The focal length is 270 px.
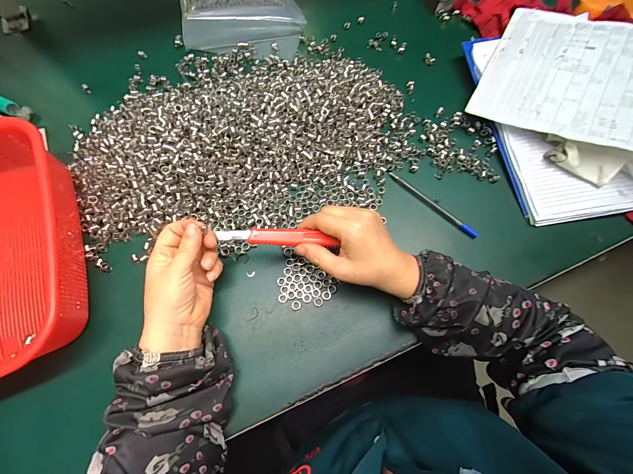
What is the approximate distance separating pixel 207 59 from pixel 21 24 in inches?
13.90

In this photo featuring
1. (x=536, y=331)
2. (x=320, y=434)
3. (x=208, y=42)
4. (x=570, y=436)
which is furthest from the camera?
(x=208, y=42)

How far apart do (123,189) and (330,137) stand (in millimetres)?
280

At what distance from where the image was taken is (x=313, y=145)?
0.39 m

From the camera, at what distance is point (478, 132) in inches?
16.29

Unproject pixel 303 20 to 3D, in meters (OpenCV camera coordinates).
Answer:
(-0.023, -0.389, 0.480)

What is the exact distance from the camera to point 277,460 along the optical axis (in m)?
0.40

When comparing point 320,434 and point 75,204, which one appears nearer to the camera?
point 75,204

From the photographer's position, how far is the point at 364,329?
0.32 metres

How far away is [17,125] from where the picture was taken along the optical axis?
0.31 m

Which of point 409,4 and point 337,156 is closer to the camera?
point 337,156

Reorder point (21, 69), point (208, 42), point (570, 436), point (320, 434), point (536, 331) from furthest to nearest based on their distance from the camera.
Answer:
point (21, 69) → point (208, 42) → point (320, 434) → point (536, 331) → point (570, 436)

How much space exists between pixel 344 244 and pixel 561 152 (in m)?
0.35

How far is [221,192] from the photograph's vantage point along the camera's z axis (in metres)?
0.36

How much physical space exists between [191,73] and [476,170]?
1.565ft

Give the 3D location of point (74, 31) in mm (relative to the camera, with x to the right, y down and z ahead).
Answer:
(-472, -402, 522)

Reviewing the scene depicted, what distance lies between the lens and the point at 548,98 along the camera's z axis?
378 millimetres

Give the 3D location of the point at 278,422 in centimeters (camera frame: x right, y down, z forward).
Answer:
(-5.8, 28.5, 41.0)

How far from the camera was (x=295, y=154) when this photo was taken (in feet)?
1.23

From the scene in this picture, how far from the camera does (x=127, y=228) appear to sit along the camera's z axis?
1.129 feet

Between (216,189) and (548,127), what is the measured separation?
46.8 cm

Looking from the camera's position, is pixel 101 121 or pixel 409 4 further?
pixel 409 4

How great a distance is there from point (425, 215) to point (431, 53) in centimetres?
30.6
